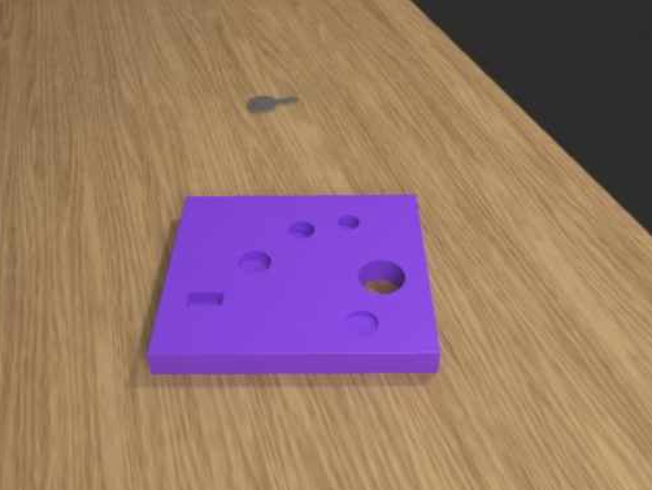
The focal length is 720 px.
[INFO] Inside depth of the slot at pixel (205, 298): 0.2 inches
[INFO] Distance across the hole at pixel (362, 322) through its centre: 0.8 inches
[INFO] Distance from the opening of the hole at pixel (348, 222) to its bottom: 0.3 inches
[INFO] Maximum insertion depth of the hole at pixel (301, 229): 0.3 inches
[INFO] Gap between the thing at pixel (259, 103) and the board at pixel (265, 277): 5.5 inches
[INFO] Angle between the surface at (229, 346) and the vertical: 89°
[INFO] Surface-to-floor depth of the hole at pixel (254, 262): 0.2 inches
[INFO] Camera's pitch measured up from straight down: 47°
